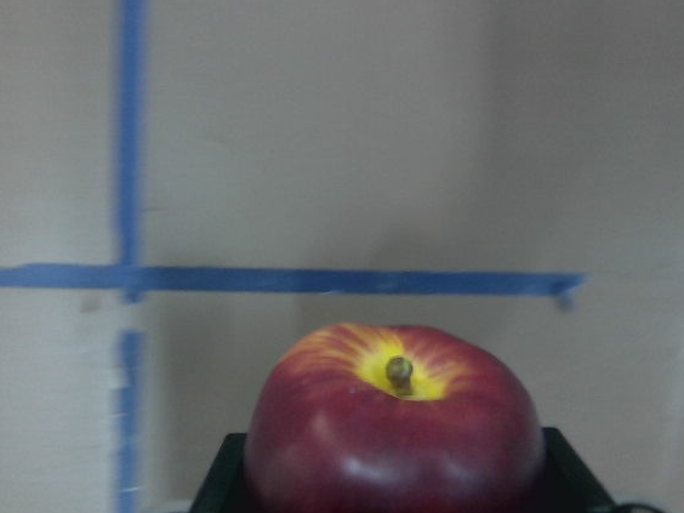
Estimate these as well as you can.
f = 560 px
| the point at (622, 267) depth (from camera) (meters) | 0.24 |
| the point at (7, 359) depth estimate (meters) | 0.24 |
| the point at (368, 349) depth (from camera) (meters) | 0.14 |
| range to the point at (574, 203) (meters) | 0.23 |
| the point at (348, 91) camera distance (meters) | 0.22 |
